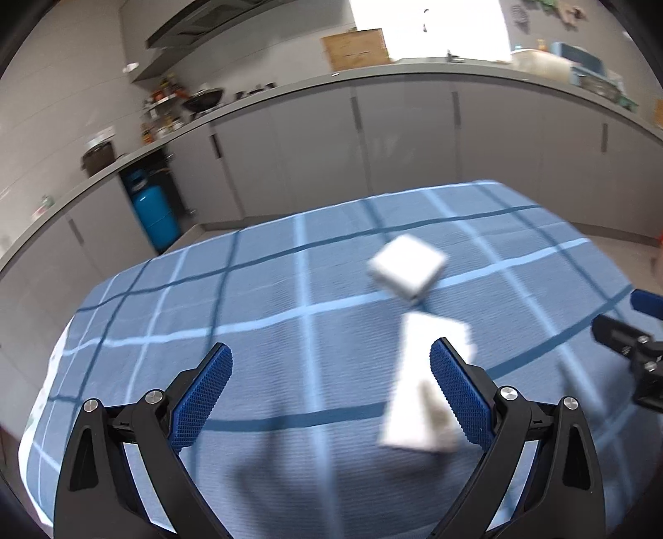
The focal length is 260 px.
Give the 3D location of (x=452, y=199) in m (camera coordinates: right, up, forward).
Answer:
(0.189, 0.111, 0.348)

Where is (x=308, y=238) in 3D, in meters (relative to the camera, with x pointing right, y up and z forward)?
(-0.027, 0.045, 0.334)

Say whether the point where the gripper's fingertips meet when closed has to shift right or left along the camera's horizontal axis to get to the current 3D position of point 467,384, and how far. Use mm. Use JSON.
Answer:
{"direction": "right", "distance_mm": 48}

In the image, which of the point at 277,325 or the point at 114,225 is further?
the point at 114,225

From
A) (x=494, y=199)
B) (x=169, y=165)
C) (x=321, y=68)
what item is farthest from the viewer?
(x=169, y=165)

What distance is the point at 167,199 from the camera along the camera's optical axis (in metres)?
1.55

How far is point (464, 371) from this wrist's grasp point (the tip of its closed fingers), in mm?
72

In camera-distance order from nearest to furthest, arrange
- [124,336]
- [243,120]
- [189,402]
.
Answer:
[189,402], [124,336], [243,120]

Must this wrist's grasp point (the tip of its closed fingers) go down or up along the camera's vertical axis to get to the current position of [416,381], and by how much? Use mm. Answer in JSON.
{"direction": "down", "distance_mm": 38}

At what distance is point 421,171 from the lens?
102.7 cm

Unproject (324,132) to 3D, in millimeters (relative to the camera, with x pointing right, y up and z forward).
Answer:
(-17, 632, 1044)

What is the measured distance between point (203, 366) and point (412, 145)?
113.0cm

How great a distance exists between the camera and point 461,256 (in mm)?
249

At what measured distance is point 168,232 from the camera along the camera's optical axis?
1.53 meters

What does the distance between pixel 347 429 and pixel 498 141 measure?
3.829ft

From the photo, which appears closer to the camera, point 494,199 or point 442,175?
point 494,199

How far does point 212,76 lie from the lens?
1396 millimetres

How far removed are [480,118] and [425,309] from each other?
40.26 inches

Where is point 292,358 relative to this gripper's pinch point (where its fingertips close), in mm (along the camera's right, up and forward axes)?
(-29, -36, 69)

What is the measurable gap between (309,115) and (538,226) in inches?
41.45

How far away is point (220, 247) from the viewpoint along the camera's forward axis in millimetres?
375

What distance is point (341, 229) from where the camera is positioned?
330 mm

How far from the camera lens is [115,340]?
254 millimetres

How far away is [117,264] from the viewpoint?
1.09 m

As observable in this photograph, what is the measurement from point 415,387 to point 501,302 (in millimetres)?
118
